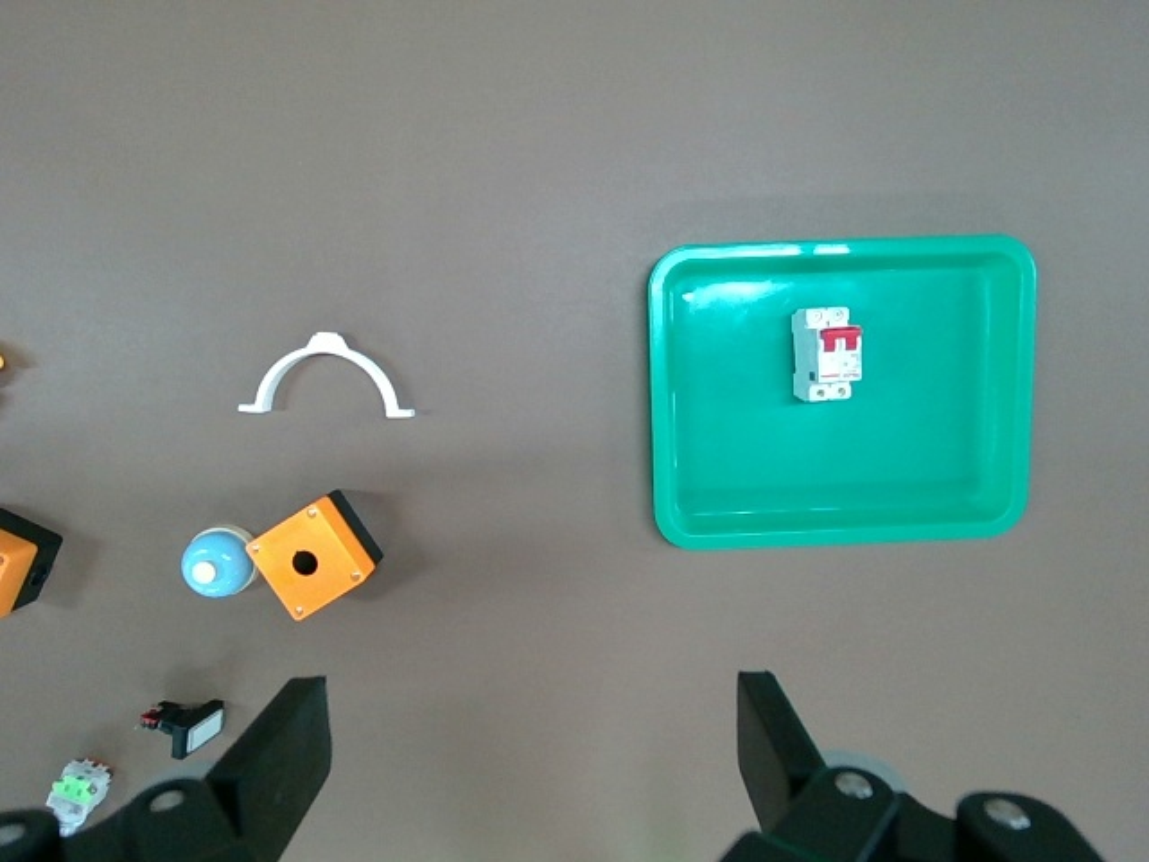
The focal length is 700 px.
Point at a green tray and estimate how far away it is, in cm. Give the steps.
Location: (719, 467)
Endpoints: (651, 398), (1033, 386)
Size in the image = sqrt((1033 - 651)^2 + (398 - 386)^2) = 382 px
Actual size ≈ 33.0 cm
Distance = focal length * actual size / size in the image = 700 * 33.0 / 382 = 60.5 cm
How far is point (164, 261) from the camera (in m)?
0.606
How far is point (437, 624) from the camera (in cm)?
65.0
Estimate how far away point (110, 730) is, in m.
0.661
